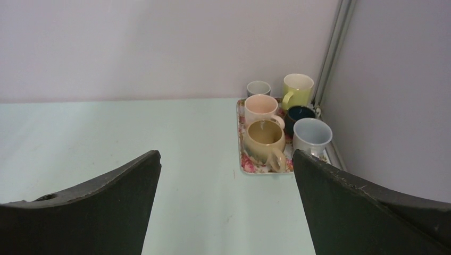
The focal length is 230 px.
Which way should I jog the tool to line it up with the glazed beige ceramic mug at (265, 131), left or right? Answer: right
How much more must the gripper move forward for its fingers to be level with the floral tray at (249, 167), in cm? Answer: 20.3 centimetres
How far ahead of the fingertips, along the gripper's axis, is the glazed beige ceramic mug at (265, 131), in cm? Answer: 27.2 centimetres
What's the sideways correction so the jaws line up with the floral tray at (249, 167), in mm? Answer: right by 55 millimetres
